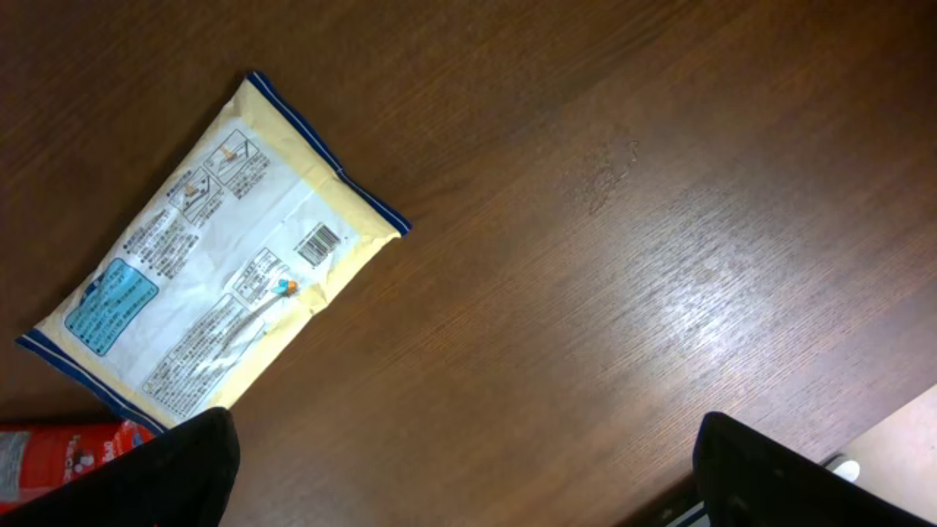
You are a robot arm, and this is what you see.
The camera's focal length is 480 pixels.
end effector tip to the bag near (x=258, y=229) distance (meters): 0.248
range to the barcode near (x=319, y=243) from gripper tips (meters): 0.232
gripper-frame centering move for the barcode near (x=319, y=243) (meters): left by 0.093; down by 0.044
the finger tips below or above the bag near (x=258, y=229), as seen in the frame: below
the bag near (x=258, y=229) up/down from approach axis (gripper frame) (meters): down by 0.034
